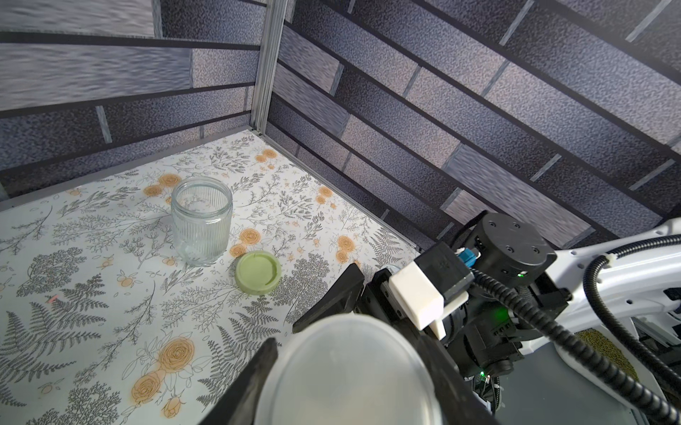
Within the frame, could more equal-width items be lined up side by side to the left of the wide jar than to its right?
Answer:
No.
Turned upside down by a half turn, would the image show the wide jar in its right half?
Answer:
Yes.
